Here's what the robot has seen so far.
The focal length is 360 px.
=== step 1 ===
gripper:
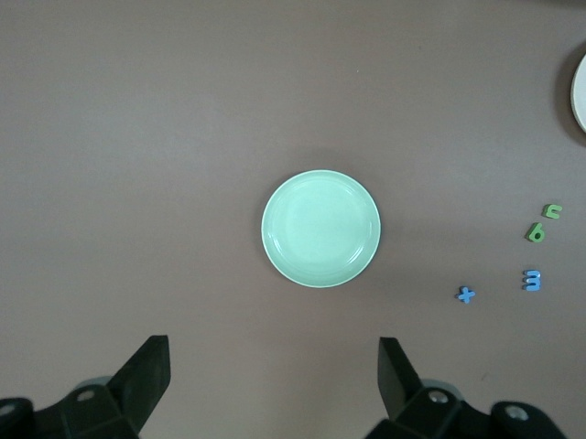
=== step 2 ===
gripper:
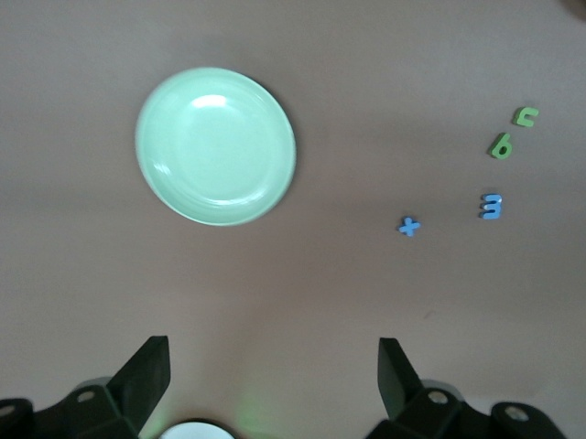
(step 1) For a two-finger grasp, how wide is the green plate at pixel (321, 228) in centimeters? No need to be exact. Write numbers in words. twenty centimetres
